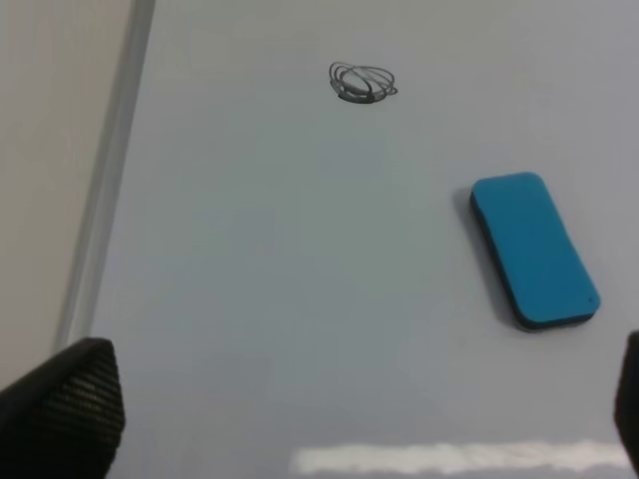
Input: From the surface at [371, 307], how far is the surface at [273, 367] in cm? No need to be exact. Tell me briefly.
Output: The surface at [371, 307] and the surface at [273, 367] sit about 9cm from each other.
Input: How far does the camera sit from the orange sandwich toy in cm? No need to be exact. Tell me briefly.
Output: I can't see the orange sandwich toy here.
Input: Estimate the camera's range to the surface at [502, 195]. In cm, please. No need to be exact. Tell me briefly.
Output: The surface at [502, 195] sits 48cm from the camera.
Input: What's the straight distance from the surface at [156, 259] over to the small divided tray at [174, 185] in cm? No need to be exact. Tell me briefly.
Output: I can't answer that: there isn't a small divided tray in the photo.
